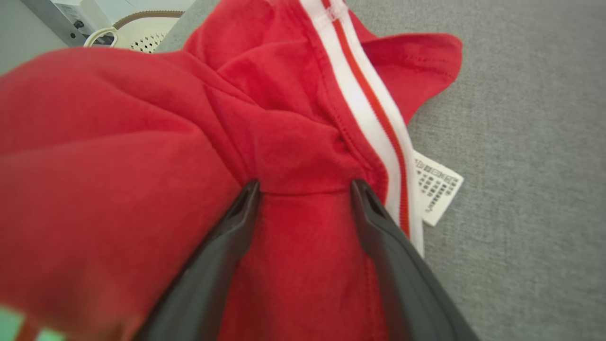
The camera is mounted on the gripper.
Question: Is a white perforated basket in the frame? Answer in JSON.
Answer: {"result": true}

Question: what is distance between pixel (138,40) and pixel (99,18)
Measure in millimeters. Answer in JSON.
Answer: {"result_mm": 76}

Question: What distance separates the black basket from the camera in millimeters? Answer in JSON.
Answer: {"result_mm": null}

